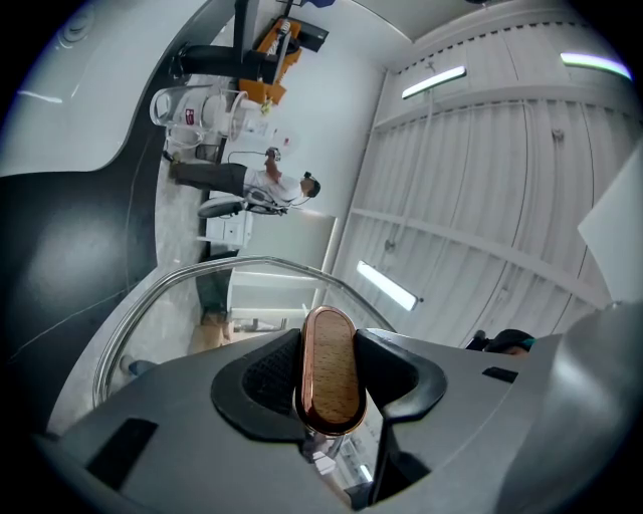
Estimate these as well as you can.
Question: From this vantage point, how far off is the point at x=369, y=171 in metres? No need to be exact. Tell me briefly.
Answer: 2.9 m, roughly.

Question: Any idea how far the point at x=369, y=171 is from the point at x=354, y=232 in metres? No need to be exact. Answer in a sentence.
Answer: They're about 1.4 m apart.

Question: Please report the distance between the lens and the point at x=232, y=132. Answer in metres. No need to be exact. Tell me briefly.
Answer: About 1.2 m from the camera.

Question: Order the point at x=356, y=256 and the point at x=392, y=219 by distance to the camera: which is closest? Answer in a sentence.
Answer: It's the point at x=392, y=219.

Question: Camera distance of the point at x=309, y=215 in metres? No need to be exact. Tell me briefly.
Answer: Somewhere near 3.1 m.

Question: Depth reading at the point at x=354, y=232 in metres? No need to be exact. Tell me briefly.
Answer: Estimated at 3.3 m.

